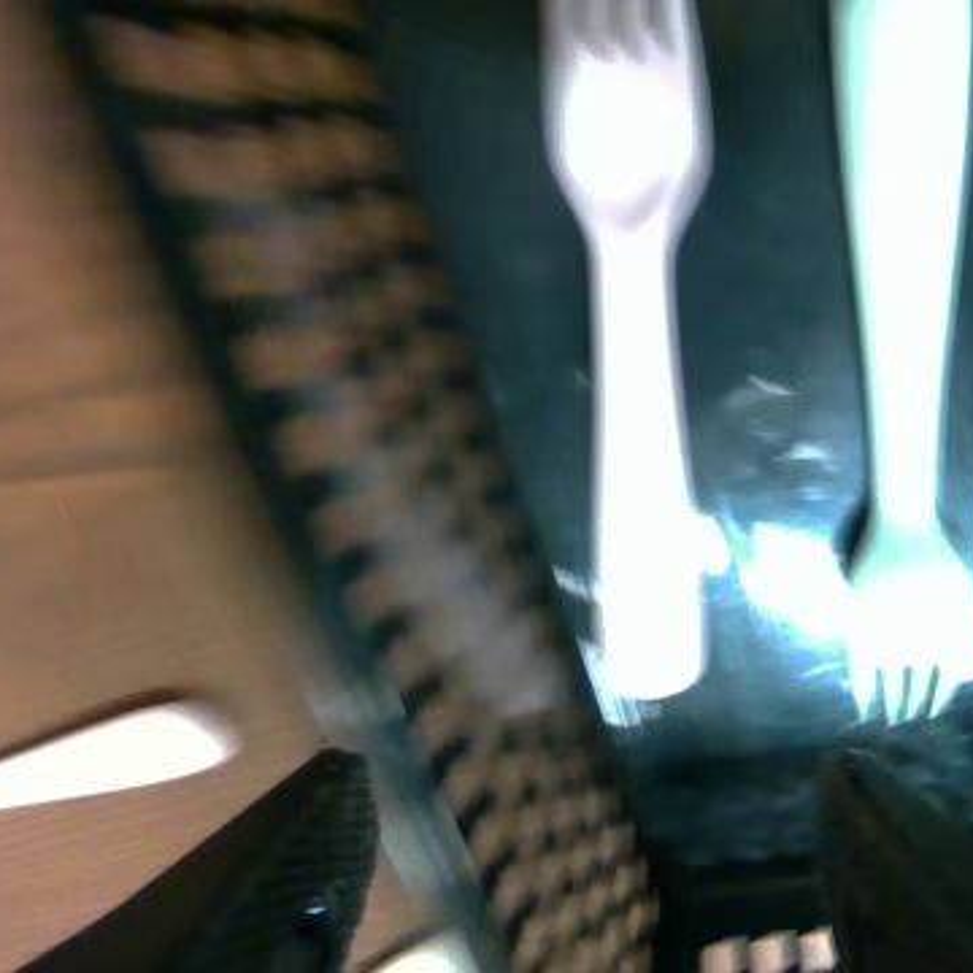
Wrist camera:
relative position of the fork near column 622, row 66 wrt fingertips in gripper coords Answer: Looks like 0.4 inches right, 2.8 inches up and 4.6 inches forward.
